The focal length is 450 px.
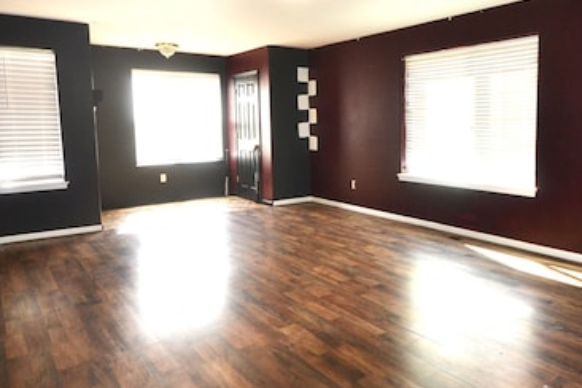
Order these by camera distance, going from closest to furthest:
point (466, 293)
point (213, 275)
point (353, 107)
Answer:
point (466, 293)
point (213, 275)
point (353, 107)

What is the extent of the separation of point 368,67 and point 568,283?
3.90 meters

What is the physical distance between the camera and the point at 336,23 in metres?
5.26

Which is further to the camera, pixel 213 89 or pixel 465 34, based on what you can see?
pixel 213 89

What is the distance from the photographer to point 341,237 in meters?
5.21

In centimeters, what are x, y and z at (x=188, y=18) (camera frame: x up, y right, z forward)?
(199, -112, 513)

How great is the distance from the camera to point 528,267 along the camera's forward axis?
3.84m

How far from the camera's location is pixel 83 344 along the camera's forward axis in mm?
3033

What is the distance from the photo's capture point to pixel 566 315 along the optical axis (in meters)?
2.89

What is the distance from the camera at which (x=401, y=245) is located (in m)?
4.77

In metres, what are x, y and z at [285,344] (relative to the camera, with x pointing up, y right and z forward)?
(-0.90, -0.01, 2.83)

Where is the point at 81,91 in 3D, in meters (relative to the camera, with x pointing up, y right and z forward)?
(1.25, -2.43, 5.67)

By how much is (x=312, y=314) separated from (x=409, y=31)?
12.7ft

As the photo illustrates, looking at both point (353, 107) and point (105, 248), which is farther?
point (353, 107)

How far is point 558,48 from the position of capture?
378 centimetres

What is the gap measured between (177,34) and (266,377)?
16.3 ft

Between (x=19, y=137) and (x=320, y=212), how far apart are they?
3785 mm

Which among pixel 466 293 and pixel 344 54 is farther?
pixel 344 54

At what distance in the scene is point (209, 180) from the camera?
8.34 metres

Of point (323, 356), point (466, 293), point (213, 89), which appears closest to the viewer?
point (323, 356)

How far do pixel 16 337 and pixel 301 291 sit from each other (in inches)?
73.4

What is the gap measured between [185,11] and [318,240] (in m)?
2.87

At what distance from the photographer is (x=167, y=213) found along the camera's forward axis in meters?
7.09
